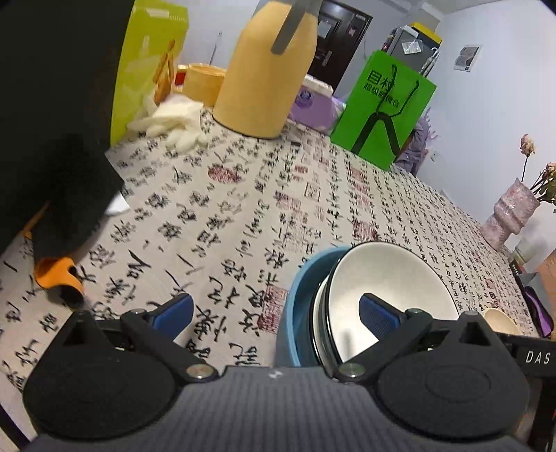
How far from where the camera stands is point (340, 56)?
389.5 centimetres

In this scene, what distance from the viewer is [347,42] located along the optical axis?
3710mm

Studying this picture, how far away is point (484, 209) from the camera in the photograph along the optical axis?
1140 mm

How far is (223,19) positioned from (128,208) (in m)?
2.881

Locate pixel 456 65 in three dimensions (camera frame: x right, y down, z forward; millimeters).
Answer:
(1778, -1639, 1705)

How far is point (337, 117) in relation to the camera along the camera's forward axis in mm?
615

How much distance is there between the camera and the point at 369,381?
0.057 meters

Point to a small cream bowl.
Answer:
(500, 320)

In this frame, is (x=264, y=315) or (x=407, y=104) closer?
(x=264, y=315)

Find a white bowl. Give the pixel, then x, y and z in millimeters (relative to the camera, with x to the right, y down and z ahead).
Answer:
(389, 289), at (83, 43, 177)

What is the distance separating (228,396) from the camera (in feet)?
0.164

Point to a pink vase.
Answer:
(511, 216)

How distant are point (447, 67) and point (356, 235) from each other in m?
2.893

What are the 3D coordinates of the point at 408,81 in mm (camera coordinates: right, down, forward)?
(321, -364, 496)

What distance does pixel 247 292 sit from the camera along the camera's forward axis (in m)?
0.218

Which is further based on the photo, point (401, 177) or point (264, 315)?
point (401, 177)

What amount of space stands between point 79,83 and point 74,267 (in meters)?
0.170

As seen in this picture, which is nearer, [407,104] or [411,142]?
[407,104]

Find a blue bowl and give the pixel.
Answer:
(295, 306)

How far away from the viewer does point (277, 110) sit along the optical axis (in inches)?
17.29

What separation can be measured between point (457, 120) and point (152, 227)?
2.325 meters
